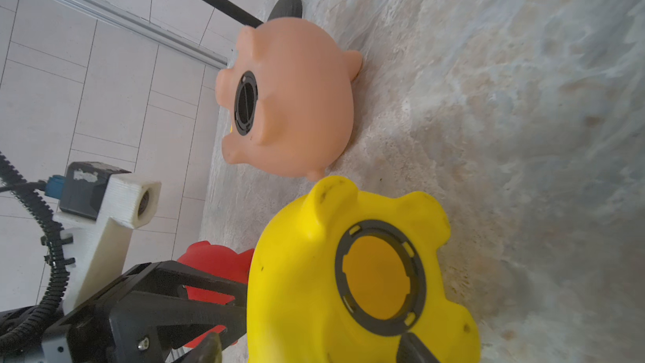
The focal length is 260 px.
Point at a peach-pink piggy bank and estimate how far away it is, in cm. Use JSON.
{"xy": [285, 89], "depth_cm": 17.9}
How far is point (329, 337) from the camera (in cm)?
9.8
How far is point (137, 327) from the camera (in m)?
0.159
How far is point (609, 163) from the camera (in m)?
0.106
